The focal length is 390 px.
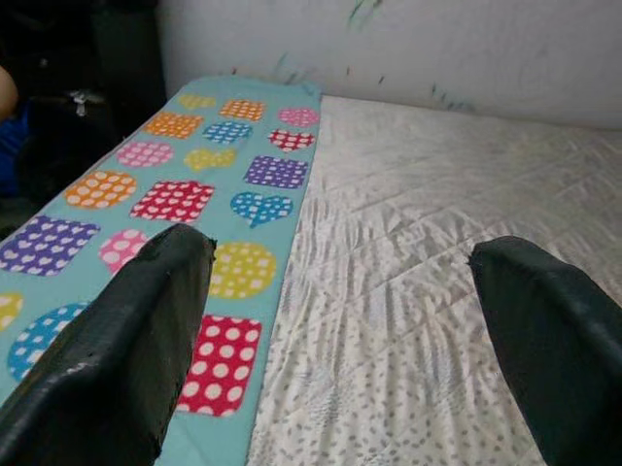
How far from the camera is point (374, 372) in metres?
0.509

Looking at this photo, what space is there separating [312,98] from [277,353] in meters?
0.963

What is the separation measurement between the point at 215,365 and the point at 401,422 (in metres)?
0.234

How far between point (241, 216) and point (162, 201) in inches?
6.35

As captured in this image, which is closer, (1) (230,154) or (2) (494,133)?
(1) (230,154)

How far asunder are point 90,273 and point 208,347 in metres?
0.238

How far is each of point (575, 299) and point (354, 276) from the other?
585 mm

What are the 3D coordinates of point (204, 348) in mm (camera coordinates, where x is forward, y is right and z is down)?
(516, -137, 152)

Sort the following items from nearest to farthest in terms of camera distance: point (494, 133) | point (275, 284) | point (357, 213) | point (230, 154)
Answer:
point (275, 284) → point (357, 213) → point (230, 154) → point (494, 133)

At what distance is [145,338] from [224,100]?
123.1 cm

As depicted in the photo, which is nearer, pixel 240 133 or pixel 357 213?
pixel 357 213

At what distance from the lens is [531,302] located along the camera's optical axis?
78 mm

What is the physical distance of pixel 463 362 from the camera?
532mm

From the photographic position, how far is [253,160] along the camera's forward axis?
0.932 m

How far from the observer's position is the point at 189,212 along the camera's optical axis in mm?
753

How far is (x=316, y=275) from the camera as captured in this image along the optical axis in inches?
25.41

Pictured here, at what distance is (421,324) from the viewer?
1.901 feet

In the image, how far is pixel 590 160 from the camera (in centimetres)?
111.6

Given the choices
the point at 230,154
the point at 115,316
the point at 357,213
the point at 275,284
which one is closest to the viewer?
the point at 115,316

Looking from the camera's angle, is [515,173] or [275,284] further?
[515,173]

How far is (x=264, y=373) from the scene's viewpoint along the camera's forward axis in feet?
1.624

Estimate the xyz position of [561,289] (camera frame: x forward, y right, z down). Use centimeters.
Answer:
(7.2, 4.5, 1.1)

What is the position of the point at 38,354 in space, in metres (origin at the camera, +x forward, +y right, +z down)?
(0.490, -0.334, 0.153)
